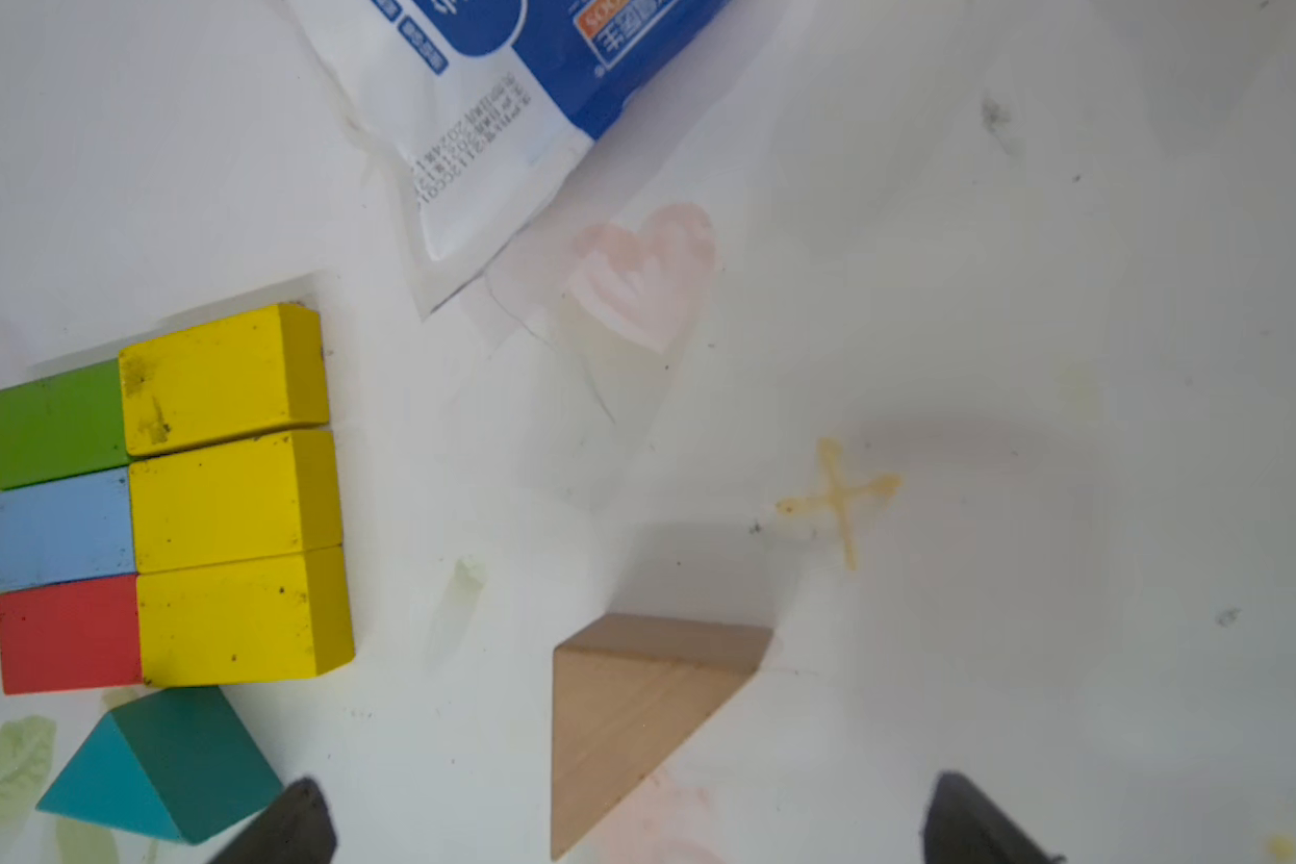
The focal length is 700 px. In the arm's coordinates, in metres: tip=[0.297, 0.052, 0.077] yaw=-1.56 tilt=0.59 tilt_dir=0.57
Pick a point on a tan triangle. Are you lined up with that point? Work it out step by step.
Tan triangle: at (638, 708)
Spot straight below the gripper: (701, 697)
Gap right in the picture ≈ -0.013 m
Gap up in the picture ≈ -0.003 m
Picture right, in the arm's axes = (cos(yaw), sin(yaw)) = (cos(-1.56), sin(-1.56)) = (0.011, -1.000)
Picture up, in the arm's axes = (-sin(yaw), cos(yaw)) = (1.000, 0.011)
Move = gap right × picture right + gap up × picture up = -0.013 × (0.011, -1.000) + (-0.003) × (1.000, 0.011) = (-0.003, 0.013) m
New position = tip + move = (0.297, 0.052) + (-0.003, 0.013) = (0.294, 0.065) m
Length of the move = √((-0.003)² + 0.013²) = 0.013 m
Lined up (within 0.02 m)? 0.013 < 0.02, so yes
